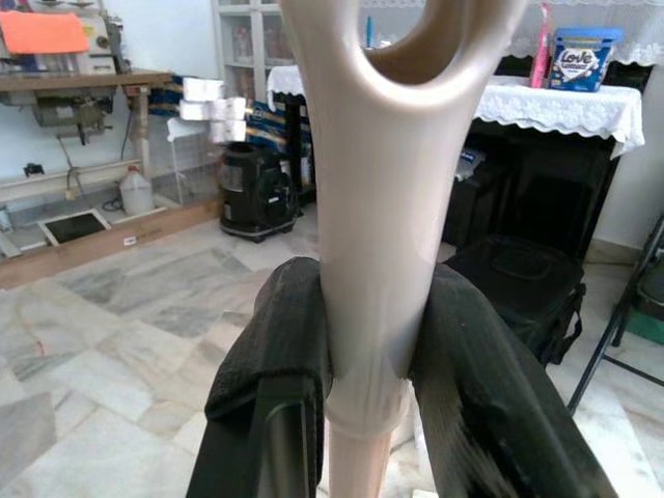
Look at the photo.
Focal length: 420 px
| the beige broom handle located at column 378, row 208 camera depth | 0.063 m. |
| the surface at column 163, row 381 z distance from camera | 1.190 m. |
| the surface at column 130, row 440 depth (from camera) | 1.023 m. |
